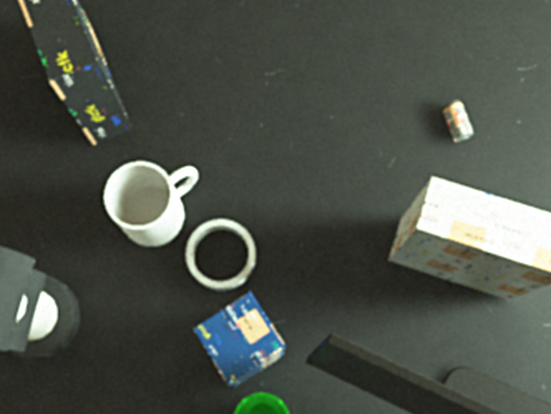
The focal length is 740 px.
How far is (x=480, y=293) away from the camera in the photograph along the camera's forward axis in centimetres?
98.9

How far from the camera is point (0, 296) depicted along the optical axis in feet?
2.17

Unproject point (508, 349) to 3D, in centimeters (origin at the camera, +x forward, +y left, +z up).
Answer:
(97.1, -29.7, -18.3)

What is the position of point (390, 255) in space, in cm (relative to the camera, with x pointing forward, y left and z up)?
(98.9, -15.1, -6.4)

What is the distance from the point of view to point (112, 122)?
3.250 feet

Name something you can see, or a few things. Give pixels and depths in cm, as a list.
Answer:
- battery (457, 120): 102.1 cm

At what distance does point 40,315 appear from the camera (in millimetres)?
874

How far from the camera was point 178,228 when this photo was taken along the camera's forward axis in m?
1.00

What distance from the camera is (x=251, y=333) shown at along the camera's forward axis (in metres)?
0.77

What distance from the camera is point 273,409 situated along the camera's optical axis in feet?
3.10

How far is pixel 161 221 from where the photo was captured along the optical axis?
0.91 metres
